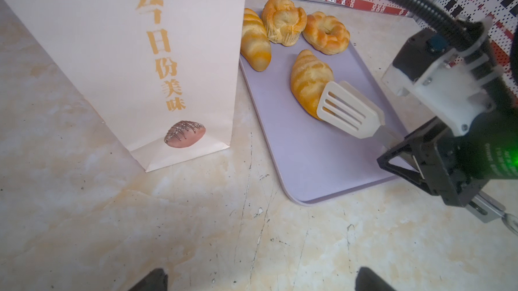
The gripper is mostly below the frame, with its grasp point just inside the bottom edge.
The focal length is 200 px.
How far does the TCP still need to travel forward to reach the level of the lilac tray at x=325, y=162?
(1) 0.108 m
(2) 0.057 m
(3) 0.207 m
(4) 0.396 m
(3) 0.207 m

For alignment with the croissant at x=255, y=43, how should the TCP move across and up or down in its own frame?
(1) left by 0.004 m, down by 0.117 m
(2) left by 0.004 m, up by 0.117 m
(2) left by 0.004 m, up by 0.117 m

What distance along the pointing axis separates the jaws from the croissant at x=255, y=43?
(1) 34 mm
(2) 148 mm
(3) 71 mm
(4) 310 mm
(4) 310 mm

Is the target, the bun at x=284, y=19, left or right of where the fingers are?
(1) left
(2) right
(2) right

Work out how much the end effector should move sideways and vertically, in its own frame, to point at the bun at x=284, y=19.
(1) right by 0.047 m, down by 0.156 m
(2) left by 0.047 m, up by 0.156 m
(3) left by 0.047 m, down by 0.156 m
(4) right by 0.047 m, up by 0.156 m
(4) right by 0.047 m, up by 0.156 m

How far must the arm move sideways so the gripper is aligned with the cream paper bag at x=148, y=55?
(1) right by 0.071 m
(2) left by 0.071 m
(2) left by 0.071 m

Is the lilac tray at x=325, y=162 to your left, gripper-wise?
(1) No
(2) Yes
(1) No

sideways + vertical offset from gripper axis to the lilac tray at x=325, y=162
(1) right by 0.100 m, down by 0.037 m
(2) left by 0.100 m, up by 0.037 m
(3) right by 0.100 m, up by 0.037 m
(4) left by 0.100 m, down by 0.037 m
(1) right by 0.100 m, down by 0.037 m

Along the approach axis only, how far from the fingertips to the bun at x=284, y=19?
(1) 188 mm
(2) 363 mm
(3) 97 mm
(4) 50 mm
(2) 363 mm

